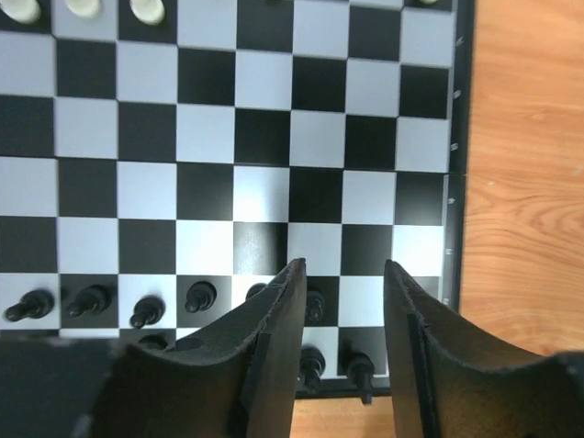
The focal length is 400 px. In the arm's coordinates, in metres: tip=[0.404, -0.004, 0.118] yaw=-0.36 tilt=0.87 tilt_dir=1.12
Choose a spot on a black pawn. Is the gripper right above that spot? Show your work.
Black pawn: pixel (33, 307)
Where the gripper would land: (328, 246)
Gap right in the image ≈ -0.157 m
Gap up in the image ≈ -0.031 m
Image right, in the arm's axes = (cos(yaw), sin(yaw)) = (cos(-0.36), sin(-0.36)) = (0.936, -0.352)
Image up, in the arm's axes = (-sin(yaw), cos(yaw)) = (0.352, 0.936)
Move = gap right × image right + gap up × image up = -0.157 × (0.936, -0.352) + (-0.031) × (0.352, 0.936) = (-0.158, 0.026) m
New position = tip + move = (0.404, -0.004) + (-0.158, 0.026) = (0.246, 0.022) m
Length of the move = √((-0.158)² + 0.026²) = 0.160 m
Lined up (within 0.02 m)? 0.160 ≥ 0.02, so no
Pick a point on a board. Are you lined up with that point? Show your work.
Board: pixel (225, 141)
Where the gripper would land: (328, 246)
Gap right in the image ≈ -0.059 m
Gap up in the image ≈ 0.060 m
Image right, in the arm's axes = (cos(yaw), sin(yaw)) = (cos(-0.36), sin(-0.36)) = (0.936, -0.352)
Image up, in the arm's axes = (-sin(yaw), cos(yaw)) = (0.352, 0.936)
Move = gap right × image right + gap up × image up = -0.059 × (0.936, -0.352) + 0.060 × (0.352, 0.936) = (-0.034, 0.077) m
New position = tip + move = (0.404, -0.004) + (-0.034, 0.077) = (0.370, 0.073) m
Length of the move = √((-0.034)² + 0.077²) = 0.084 m
Lined up (within 0.02 m)? 0.084 ≥ 0.02, so no
